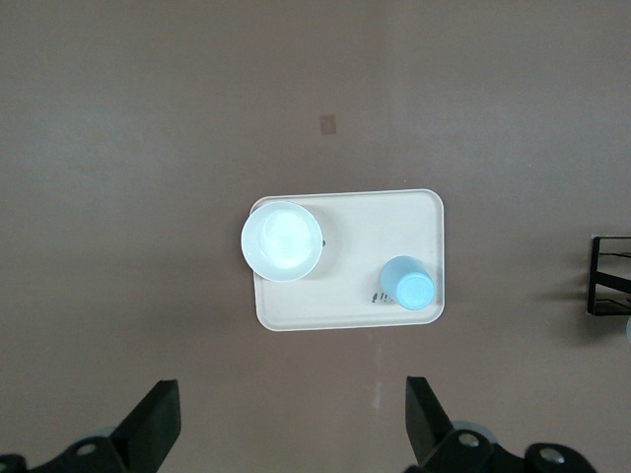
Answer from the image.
**Question:** Camera-to-spot at (7, 146) range?
[A] 291 millimetres [B] 591 millimetres [C] 1202 millimetres
**Answer:** B

**Question:** How far from the camera would you say the spot at (253, 314) is?
[A] 1586 millimetres [B] 627 millimetres [C] 997 millimetres [D] 2524 millimetres
**Answer:** B

**Question:** What's the depth of the spot at (53, 302) in this frame?
[A] 622 millimetres [B] 1017 millimetres
**Answer:** A

